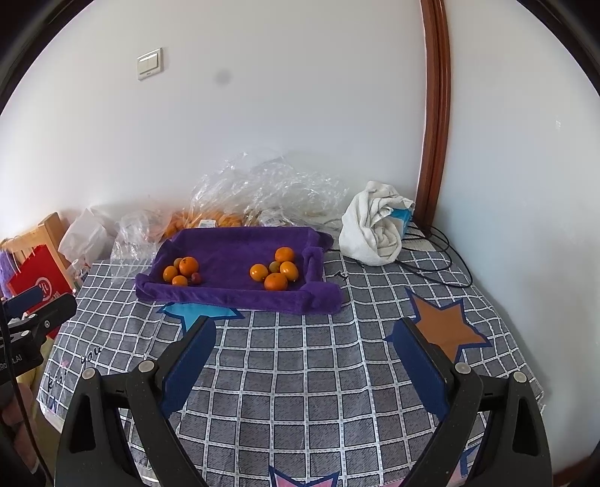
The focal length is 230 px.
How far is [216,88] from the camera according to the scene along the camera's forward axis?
1.507ft

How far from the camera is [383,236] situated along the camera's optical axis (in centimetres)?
46.1

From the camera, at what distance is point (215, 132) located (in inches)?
20.94

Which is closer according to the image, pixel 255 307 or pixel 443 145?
pixel 255 307

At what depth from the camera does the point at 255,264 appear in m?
0.471

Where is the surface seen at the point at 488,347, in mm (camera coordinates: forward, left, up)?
(278, -313, -157)

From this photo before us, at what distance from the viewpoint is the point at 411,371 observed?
8.5 centimetres

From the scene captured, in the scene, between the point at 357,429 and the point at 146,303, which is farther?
the point at 146,303

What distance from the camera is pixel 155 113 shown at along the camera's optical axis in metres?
0.467

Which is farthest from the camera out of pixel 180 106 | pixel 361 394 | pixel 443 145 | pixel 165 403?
pixel 443 145

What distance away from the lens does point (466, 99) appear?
0.373m

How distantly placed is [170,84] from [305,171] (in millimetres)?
479

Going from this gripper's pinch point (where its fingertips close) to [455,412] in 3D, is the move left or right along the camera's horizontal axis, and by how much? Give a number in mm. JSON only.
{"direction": "right", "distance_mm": 44}

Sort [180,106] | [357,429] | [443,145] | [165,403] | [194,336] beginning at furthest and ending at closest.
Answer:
[443,145] > [180,106] > [357,429] > [194,336] > [165,403]

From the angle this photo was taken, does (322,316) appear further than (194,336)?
Yes

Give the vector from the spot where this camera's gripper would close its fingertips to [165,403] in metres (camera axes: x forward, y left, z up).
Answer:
(-0.074, 0.048, -0.013)

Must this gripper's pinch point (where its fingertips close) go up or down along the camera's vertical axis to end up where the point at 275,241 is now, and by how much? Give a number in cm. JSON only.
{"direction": "up", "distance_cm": 6.8}

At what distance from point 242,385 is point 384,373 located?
0.193 metres

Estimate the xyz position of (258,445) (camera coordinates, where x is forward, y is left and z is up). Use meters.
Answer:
(0.203, 0.055, -0.228)

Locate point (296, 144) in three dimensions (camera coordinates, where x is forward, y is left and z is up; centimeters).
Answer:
(57.2, 2.0, 29.7)

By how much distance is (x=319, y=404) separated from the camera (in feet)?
0.809

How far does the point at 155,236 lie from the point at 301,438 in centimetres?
53.7

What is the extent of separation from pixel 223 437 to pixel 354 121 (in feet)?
2.343

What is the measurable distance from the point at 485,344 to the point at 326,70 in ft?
2.285

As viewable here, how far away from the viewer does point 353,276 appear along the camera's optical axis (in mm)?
436

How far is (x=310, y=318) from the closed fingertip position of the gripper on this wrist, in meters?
0.245

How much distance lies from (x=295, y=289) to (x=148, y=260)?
37.5cm
